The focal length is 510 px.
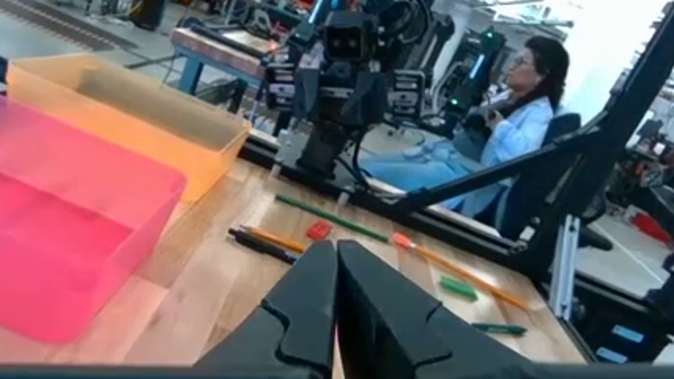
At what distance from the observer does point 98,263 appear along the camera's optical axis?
0.392 meters

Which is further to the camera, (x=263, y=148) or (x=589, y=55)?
(x=589, y=55)

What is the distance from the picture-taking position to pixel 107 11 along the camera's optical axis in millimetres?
4749

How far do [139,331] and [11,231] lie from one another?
0.138 meters

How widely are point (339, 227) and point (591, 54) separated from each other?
4.298m

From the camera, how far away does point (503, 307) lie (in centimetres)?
65.7

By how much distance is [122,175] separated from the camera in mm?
446

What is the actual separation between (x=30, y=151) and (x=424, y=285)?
0.446 m

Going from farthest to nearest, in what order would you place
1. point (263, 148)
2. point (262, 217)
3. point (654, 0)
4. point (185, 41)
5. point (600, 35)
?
point (600, 35) → point (654, 0) → point (185, 41) → point (263, 148) → point (262, 217)

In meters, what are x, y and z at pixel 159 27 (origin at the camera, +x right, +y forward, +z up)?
(-1.750, 4.859, 1.598)

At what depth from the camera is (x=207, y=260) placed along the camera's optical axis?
1.522ft

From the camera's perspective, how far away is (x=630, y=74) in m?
0.706

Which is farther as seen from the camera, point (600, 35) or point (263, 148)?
point (600, 35)

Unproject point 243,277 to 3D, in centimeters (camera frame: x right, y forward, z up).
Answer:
(-8.7, 46.6, -8.1)

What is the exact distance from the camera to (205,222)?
20.82 inches

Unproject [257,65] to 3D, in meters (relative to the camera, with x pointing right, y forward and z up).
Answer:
(-0.289, 1.810, 0.447)

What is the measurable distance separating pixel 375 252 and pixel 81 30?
452.4 cm

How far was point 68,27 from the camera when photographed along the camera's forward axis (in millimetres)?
4198

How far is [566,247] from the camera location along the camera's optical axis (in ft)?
2.502

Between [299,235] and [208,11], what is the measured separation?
15.161 ft

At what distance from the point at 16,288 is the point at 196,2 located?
4913 millimetres

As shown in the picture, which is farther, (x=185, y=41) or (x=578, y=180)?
(x=185, y=41)

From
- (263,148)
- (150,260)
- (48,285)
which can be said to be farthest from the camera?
(263,148)
